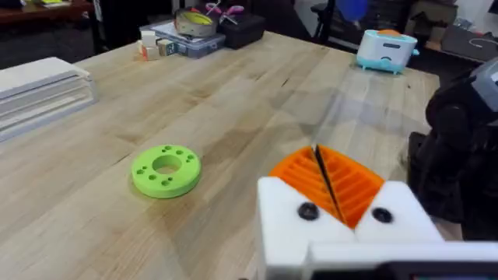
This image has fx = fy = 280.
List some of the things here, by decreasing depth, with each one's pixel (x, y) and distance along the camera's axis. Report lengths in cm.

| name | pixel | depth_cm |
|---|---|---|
| black box | [250, 28] | 80.4 |
| toy toaster | [387, 50] | 73.2 |
| tape roll | [187, 22] | 70.6 |
| small wooden block | [149, 37] | 64.6 |
| green plastic ring | [145, 176] | 35.3 |

